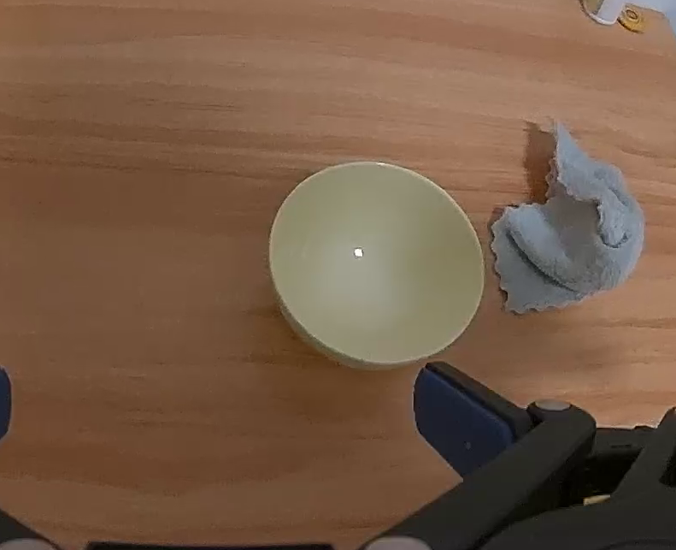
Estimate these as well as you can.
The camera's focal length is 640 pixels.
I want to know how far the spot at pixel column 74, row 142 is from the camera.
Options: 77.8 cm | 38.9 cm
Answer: 38.9 cm
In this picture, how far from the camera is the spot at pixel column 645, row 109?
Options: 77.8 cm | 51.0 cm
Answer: 51.0 cm
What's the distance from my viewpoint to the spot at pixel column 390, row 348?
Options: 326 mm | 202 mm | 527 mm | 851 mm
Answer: 326 mm
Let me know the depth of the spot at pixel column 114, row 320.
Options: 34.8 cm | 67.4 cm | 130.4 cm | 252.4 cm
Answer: 34.8 cm
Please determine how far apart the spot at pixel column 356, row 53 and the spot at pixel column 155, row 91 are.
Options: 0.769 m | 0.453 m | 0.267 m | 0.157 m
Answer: 0.157 m
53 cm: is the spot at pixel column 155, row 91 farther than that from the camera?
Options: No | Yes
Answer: No
